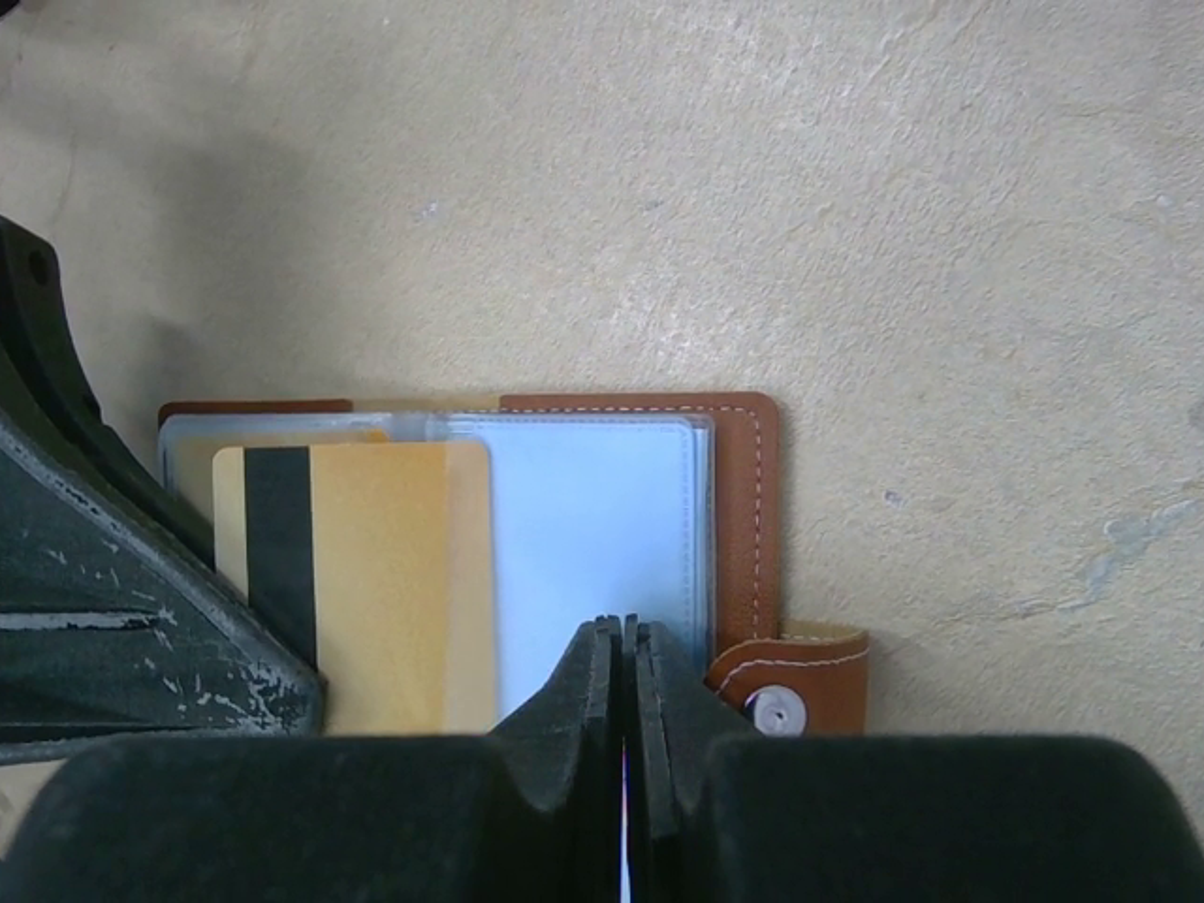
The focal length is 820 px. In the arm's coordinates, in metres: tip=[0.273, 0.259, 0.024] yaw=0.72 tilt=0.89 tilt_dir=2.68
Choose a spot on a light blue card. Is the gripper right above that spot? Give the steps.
Light blue card: at (587, 508)
Where the gripper would land: (656, 596)
Gap right in the picture: about -0.010 m
Gap up in the picture: about 0.017 m
Picture right, in the arm's axes = (cos(yaw), sin(yaw)) = (cos(0.72), sin(0.72)) = (0.752, 0.659)
Picture up, in the arm's axes = (-sin(yaw), cos(yaw)) = (-0.659, 0.752)
Move = gap right * picture right + gap up * picture up = -0.010 * (0.752, 0.659) + 0.017 * (-0.659, 0.752) = (-0.019, 0.006) m
Goal = tip + move = (0.273, 0.259) + (-0.019, 0.006) = (0.254, 0.265) m
Distance to move = sqrt((-0.019)^2 + 0.006^2) = 0.01992 m
Lined up (within 0.02 m)? 0.01992 < 0.02, so yes
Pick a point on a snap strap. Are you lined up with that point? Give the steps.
Snap strap: at (785, 687)
Where the gripper would land: (656, 596)
Gap right in the picture: about 0.030 m
Gap up in the picture: about -0.012 m
Picture right, in the arm's axes = (cos(yaw), sin(yaw)) = (cos(0.72), sin(0.72)) = (0.752, 0.659)
Picture up, in the arm's axes = (-sin(yaw), cos(yaw)) = (-0.659, 0.752)
Move = gap right * picture right + gap up * picture up = 0.030 * (0.752, 0.659) + (-0.012) * (-0.659, 0.752) = (0.030, 0.011) m
Goal = tip + move = (0.273, 0.259) + (0.030, 0.011) = (0.303, 0.270) m
Distance to move = sqrt(0.030^2 + 0.011^2) = 0.032 m
Lined up (within 0.02 m)? 0.032 >= 0.02, so no
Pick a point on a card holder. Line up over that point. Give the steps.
Card holder: at (744, 499)
Where the gripper would land: (656, 596)
Gap right in the picture: about 0.018 m
Gap up in the picture: about 0.019 m
Picture right, in the arm's axes = (cos(yaw), sin(yaw)) = (cos(0.72), sin(0.72)) = (0.752, 0.659)
Picture up, in the arm's axes = (-sin(yaw), cos(yaw)) = (-0.659, 0.752)
Move = gap right * picture right + gap up * picture up = 0.018 * (0.752, 0.659) + 0.019 * (-0.659, 0.752) = (0.001, 0.026) m
Goal = tip + move = (0.273, 0.259) + (0.001, 0.026) = (0.274, 0.285) m
Distance to move = sqrt(0.001^2 + 0.026^2) = 0.026 m
Lined up already (within 0.02 m)? 0.026 >= 0.02, so no
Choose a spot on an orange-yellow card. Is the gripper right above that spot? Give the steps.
Orange-yellow card: at (390, 565)
Where the gripper would land: (656, 596)
Gap right in the picture: about -0.049 m
Gap up in the picture: about 0.005 m
Picture right, in the arm's axes = (cos(yaw), sin(yaw)) = (cos(0.72), sin(0.72)) = (0.752, 0.659)
Picture up, in the arm's axes = (-sin(yaw), cos(yaw)) = (-0.659, 0.752)
Move = gap right * picture right + gap up * picture up = -0.049 * (0.752, 0.659) + 0.005 * (-0.659, 0.752) = (-0.040, -0.029) m
Goal = tip + move = (0.273, 0.259) + (-0.040, -0.029) = (0.233, 0.230) m
Distance to move = sqrt((-0.040)^2 + (-0.029)^2) = 0.049 m
Lined up (within 0.02 m)? 0.049 >= 0.02, so no
